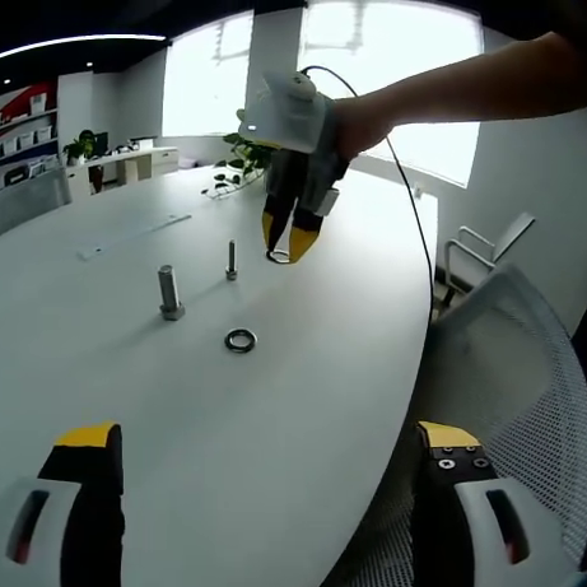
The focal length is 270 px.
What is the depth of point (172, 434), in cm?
21.0
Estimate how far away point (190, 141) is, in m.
3.404
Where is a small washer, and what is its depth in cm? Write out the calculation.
Position in the image: (234, 334)
Edges: (224, 340), (256, 340)
Span in pixels = 256 - 224 = 32 px
True span: about 3.7 cm
Depth = focal length * true span / span in pixels = 270 * 3.7 / 32 = 31.2 cm
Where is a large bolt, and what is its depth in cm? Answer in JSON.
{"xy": [172, 308], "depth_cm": 32.5}
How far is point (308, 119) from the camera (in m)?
0.181
